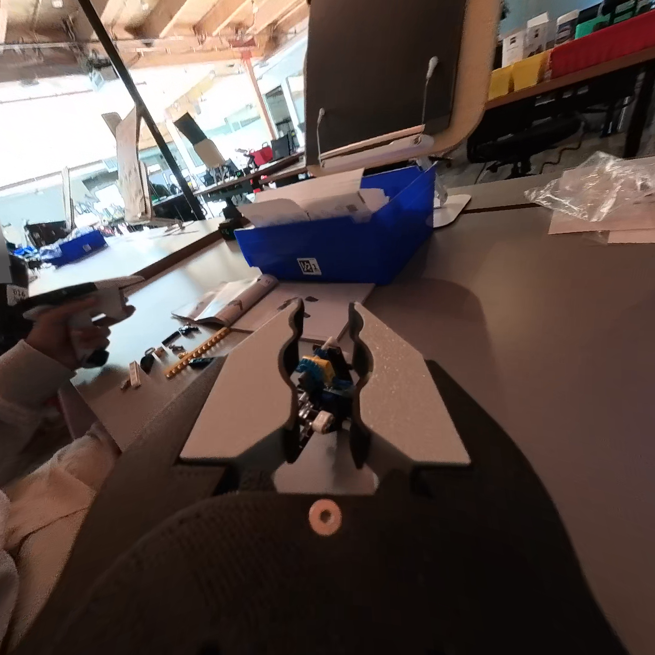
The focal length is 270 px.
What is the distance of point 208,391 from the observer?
8.1 centimetres

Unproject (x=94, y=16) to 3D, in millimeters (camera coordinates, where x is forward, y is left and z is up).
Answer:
(1229, 1043, 1389)

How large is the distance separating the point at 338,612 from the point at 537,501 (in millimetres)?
45

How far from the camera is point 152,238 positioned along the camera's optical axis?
1.367 m

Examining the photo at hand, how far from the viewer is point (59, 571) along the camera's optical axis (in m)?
0.203

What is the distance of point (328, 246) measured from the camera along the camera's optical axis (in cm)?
38.5

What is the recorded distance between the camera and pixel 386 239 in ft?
1.123

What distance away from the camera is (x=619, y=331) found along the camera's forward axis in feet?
0.705

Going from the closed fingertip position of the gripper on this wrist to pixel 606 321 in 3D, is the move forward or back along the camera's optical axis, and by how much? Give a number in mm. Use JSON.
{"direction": "forward", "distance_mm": 72}

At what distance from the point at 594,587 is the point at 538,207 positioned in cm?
47.7

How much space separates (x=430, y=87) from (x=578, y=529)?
48.8 centimetres

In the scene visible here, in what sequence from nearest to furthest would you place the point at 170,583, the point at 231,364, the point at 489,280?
the point at 170,583 < the point at 231,364 < the point at 489,280

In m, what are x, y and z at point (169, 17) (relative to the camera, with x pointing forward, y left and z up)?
(4.498, 2.582, 5.073)

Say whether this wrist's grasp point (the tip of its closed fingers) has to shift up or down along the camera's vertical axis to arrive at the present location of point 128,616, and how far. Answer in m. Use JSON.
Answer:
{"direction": "down", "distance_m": 0.056}

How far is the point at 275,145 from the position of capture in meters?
3.225

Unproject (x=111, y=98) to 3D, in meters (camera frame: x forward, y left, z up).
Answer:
(4.522, 3.556, 3.769)

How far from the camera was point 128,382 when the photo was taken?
373 mm

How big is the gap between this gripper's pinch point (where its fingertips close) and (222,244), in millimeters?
861

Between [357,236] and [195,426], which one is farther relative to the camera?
[357,236]

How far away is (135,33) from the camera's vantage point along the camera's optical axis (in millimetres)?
4777

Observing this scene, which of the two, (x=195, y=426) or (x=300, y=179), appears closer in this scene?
(x=195, y=426)

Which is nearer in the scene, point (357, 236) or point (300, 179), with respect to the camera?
point (357, 236)

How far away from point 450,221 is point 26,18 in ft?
22.266

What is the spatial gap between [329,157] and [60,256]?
189.6cm

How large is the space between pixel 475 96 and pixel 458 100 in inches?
0.82

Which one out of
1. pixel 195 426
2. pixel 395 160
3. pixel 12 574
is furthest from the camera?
pixel 395 160

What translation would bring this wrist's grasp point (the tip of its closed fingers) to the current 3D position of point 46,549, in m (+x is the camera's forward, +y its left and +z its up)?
(0.068, 0.226, -0.193)
